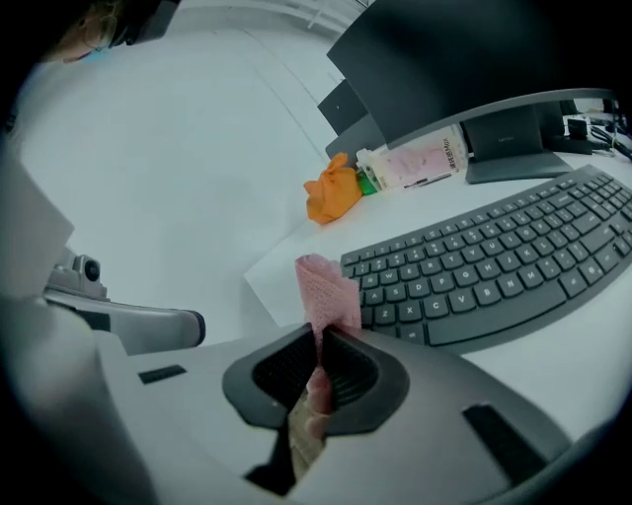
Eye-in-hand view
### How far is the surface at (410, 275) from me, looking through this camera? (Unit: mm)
118

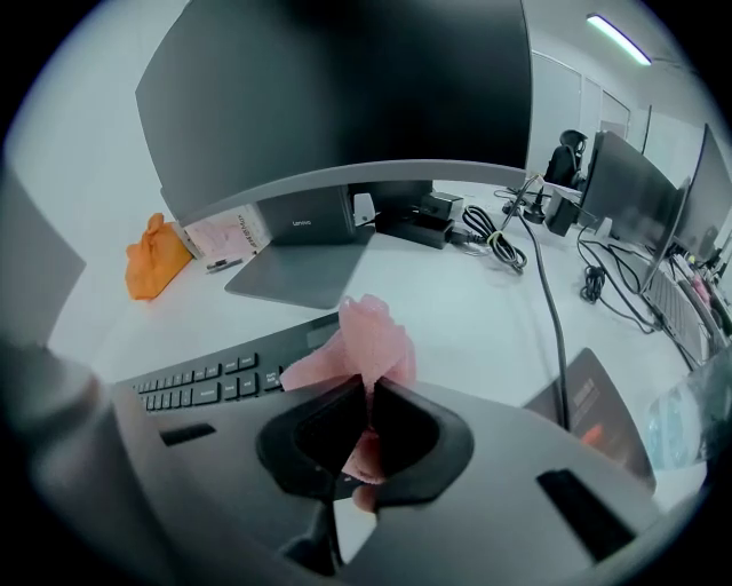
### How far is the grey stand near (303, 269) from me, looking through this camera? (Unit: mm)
236

